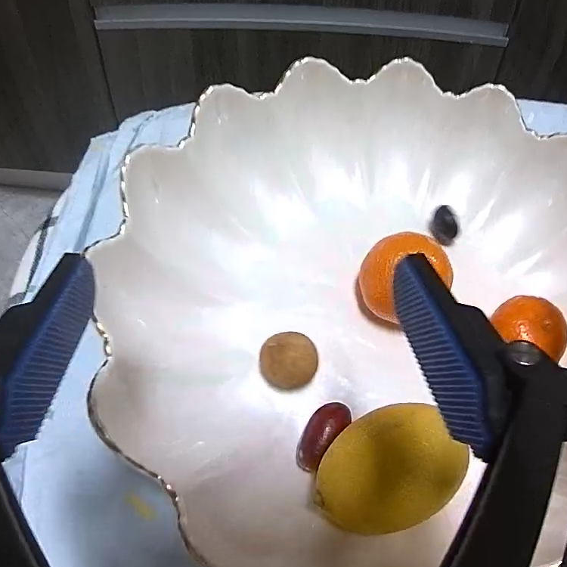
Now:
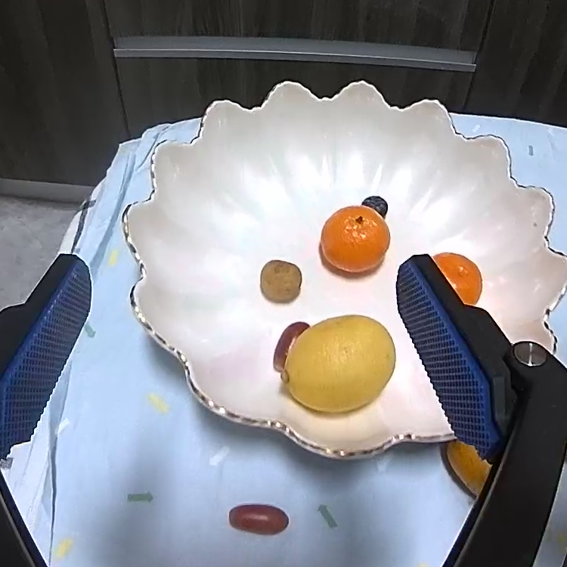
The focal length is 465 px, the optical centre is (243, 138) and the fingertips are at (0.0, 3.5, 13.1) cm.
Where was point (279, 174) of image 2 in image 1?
[298, 183]
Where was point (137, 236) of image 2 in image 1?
[103, 288]
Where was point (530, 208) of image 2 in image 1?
out of view
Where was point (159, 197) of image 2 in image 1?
[134, 228]
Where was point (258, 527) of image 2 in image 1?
out of view
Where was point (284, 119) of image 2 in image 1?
[304, 108]
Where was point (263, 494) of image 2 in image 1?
out of view
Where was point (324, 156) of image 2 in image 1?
[357, 159]
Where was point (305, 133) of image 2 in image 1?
[331, 127]
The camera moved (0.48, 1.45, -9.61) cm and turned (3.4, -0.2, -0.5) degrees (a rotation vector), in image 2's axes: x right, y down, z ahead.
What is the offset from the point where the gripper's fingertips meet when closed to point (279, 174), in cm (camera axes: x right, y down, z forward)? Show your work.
Same point in image 1: (298, 183)
Lens distortion: small
Corrected for the turn = (298, 183) rotated by (-3.4, 0.2, 0.5) degrees = (300, 212)
Shift in y = 212 - 174 = 38 px
Pixels from centre = 212 - 138 = 74 px
Depth = (focal length · move down - pixels from centre · move ahead) / shift = (465 · 1.45 - 74 · (-9.61)) / 38 = (674.25 - (-711.14)) / 38 = 1385.39 / 38 = 36.5 cm
Right of the camera = (x - centre x) · depth / focal length = (279 - 243) · 36.5 / 465 = 2.8 cm
Down from the camera = (y - centre y) · depth / focal length = (174 - 138) · 36.5 / 465 = 2.8 cm
Offset = (right, down, depth) - fingertips = (2.8, 2.8, 36.5) - (0.0, 3.5, 13.1) = (2.8, -0.7, 23.4) cm
Is that point where the fingertips would close? no
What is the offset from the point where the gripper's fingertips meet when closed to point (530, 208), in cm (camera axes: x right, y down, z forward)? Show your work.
Same point in image 1: out of view, so can't triangulate
Depth ≈ 28.2 cm
Right of the camera ≈ 20.4 cm
Down from the camera ≈ 5.0 cm
Offset = (right, down, depth) - fingertips = (20.4, 5.0, 28.2) - (0.0, 3.5, 13.1) = (20.4, 1.5, 15.1) cm
Is that point where the fingertips would close? no
